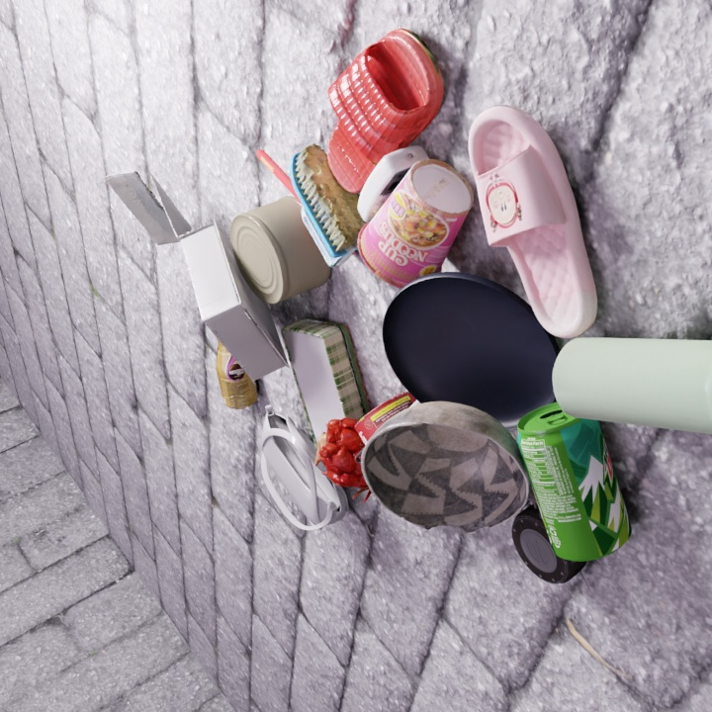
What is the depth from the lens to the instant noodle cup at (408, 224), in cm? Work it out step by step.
Edges: (460, 174), (378, 278)
Real size across the view ≈ 13.5 cm
Size in pixels = √((460 - 378)² + (278 - 174)²) = 132 px
Focal length ≈ 910 px
Distance from the camera = focal length · real size / size in pixels = 910 · 13.5 / 132 = 93.1 cm
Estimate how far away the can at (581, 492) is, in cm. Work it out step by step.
Edges: (550, 404), (598, 559)
Real size across the view ≈ 16.2 cm
Size in pixels = √((598 - 550)² + (559 - 404)²) = 162 px
Distance from the camera = focal length · real size / size in pixels = 910 · 16.2 / 162 = 91.0 cm
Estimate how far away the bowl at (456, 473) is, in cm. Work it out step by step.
Edges: (361, 467), (525, 467)
Real size across the view ≈ 17.5 cm
Size in pixels = 525 - 361 = 164 px
Distance from the camera = focal length · real size / size in pixels = 910 · 17.5 / 164 = 97.1 cm
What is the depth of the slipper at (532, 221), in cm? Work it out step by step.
Edges: (504, 106), (558, 337)
Real size across the view ≈ 21.8 cm
Size in pixels = √((558 - 504)² + (337 - 106)²) = 237 px
Distance from the camera = focal length · real size / size in pixels = 910 · 21.8 / 237 = 83.7 cm
